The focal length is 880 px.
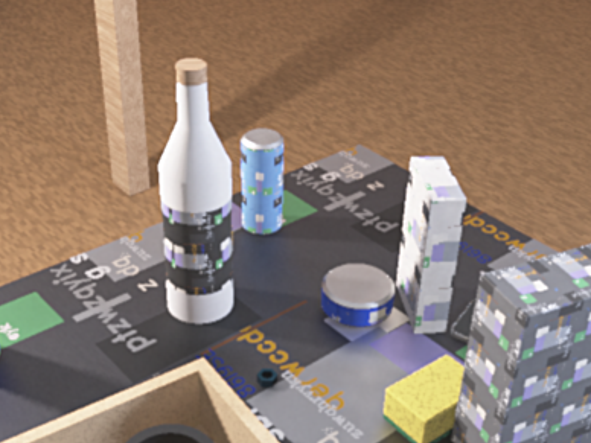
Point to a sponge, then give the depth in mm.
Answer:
(425, 402), 857 mm

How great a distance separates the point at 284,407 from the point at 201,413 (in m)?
0.089

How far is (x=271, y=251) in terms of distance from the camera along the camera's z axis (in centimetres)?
113.6

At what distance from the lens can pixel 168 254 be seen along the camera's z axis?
98.0cm

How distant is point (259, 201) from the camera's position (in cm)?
113.6

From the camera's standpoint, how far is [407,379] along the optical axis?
883 millimetres

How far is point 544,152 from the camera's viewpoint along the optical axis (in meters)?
2.733

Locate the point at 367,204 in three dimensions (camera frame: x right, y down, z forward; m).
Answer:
(0.102, -0.023, 1.240)

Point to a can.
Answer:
[262,181]

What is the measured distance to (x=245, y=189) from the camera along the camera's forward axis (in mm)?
1137

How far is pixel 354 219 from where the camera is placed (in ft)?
3.956

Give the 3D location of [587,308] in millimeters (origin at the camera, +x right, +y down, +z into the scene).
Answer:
(246, 73, 742)

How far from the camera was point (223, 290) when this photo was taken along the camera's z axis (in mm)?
1003

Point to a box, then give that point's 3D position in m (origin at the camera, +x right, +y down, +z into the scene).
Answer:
(555, 355), at (0.224, 0.116, 0.758)
